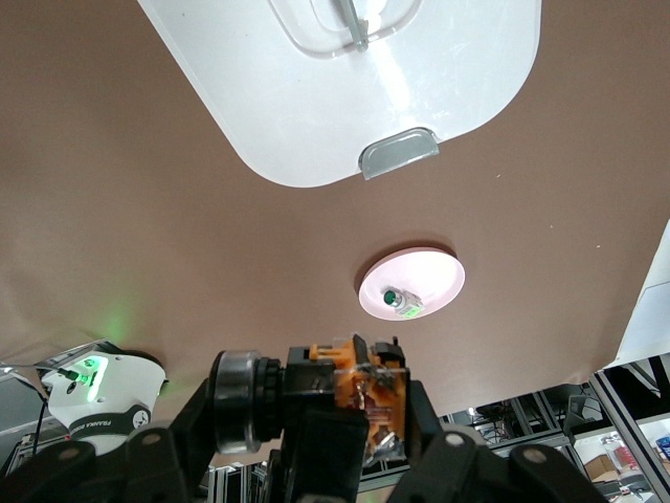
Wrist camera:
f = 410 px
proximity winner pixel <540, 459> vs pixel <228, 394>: Pixel <540, 459>.
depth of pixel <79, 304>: 632 millimetres.
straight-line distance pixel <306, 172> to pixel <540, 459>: 270 millimetres.
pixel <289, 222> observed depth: 570 millimetres.
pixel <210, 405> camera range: 133 millimetres.
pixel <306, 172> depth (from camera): 330 millimetres.
